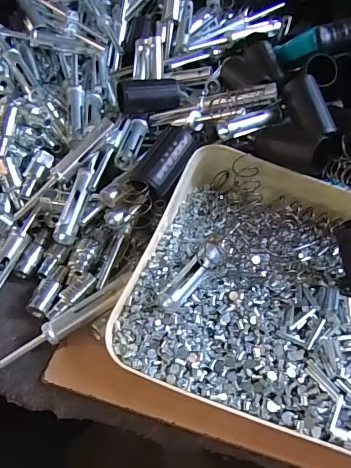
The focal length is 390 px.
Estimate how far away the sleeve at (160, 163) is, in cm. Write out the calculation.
Edge pixels: (190, 131), (145, 186)
Physical span: about 6.3 cm
Apparent span = sqrt((190 - 145)^2 + (186 - 131)^2) = 71 px
Distance = focal length * physical span / apparent span = 390 * 6.3 / 71 = 34.6 cm
